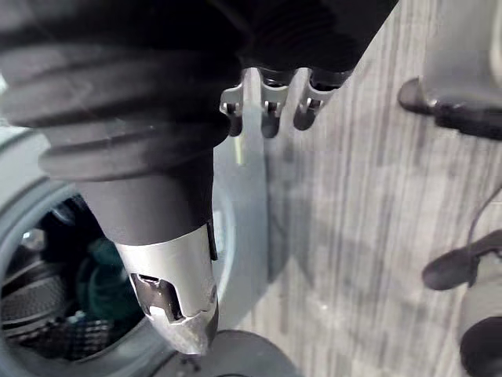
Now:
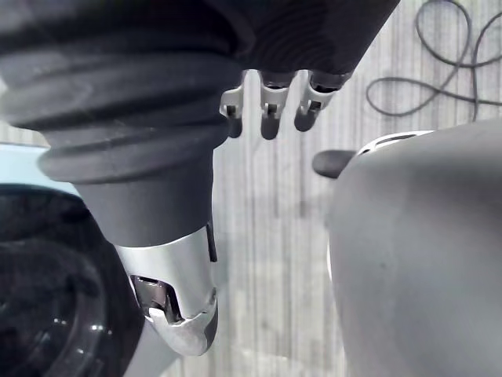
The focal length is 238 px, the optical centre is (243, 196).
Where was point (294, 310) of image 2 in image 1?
[387, 270]
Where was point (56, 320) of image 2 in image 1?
hidden
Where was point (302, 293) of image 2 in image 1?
[401, 253]
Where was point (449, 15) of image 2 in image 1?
out of view
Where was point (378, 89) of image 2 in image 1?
out of view
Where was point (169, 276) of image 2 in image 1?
on the gripper
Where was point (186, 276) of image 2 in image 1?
on the gripper
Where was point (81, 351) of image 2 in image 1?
hidden
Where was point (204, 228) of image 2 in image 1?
on the gripper
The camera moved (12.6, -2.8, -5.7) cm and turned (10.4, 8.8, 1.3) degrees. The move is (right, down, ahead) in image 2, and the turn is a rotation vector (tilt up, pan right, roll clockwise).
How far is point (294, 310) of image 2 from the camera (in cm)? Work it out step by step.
Match in image 1: (387, 270)
Lens distortion: small
Corrected for the turn = (387, 270) rotated by (-10.4, -8.8, -1.3) degrees = (351, 310)
Parallax in x = 351 - 294 = 57 px
Pixels from centre = 351 - 243 = 108 px
Depth = (focal length · move right - pixels from centre · move ahead) / parallax = (238 · 12.6 - 108 · (-5.7)) / 57 = (2998.8 - (-615.6)) / 57 = 3614.4 / 57 = 63.4 cm
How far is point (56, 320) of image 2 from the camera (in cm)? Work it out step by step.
Match in image 1: hidden, so can't triangulate
Estimated depth ≈ 44.7 cm
